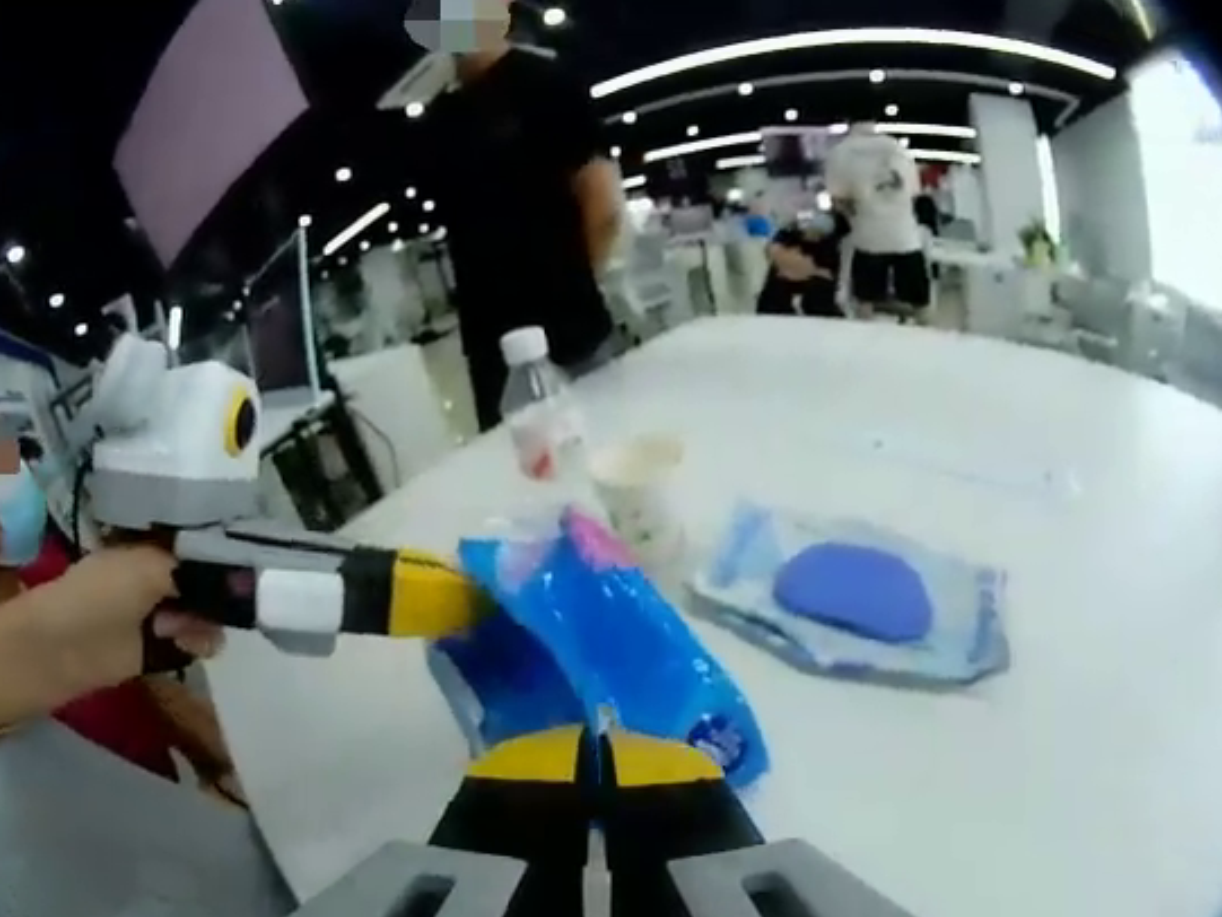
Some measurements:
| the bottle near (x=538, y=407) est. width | 5.1 cm |
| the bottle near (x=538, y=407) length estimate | 12.0 cm |
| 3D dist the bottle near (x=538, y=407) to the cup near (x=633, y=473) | 8.6 cm |
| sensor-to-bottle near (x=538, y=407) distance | 34.7 cm |
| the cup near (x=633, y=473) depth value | 33.5 cm |
